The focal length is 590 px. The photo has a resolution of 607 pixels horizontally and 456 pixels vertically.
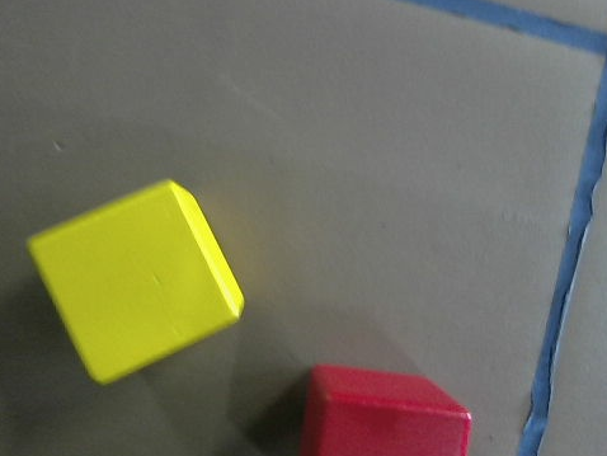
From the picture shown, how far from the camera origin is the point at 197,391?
0.764 feet

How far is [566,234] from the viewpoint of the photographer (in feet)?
0.805

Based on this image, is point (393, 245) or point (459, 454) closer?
point (459, 454)

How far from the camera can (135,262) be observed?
18.3 cm

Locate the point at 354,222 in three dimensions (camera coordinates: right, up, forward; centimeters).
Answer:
(2.1, 0.2, 23.9)

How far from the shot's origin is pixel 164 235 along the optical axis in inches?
7.26

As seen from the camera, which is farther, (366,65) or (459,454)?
(366,65)

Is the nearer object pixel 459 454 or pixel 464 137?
pixel 459 454

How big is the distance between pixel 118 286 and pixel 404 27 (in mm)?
153

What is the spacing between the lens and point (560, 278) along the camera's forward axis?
0.245 metres

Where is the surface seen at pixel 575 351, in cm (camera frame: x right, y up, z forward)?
(11.5, -5.2, 24.5)

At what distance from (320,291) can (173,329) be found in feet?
0.236

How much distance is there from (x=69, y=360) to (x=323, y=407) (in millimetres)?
106

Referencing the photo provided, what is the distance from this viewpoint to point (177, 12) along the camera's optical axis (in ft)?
0.776

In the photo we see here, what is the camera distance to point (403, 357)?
23.9cm

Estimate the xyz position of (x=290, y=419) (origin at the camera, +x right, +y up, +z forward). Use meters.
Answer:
(-0.005, -0.077, 0.235)

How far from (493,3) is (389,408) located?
0.171 meters

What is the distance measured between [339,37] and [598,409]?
18.9 cm

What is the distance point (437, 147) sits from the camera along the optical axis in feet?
0.795

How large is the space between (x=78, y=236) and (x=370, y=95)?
0.413ft

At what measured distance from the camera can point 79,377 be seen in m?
0.230
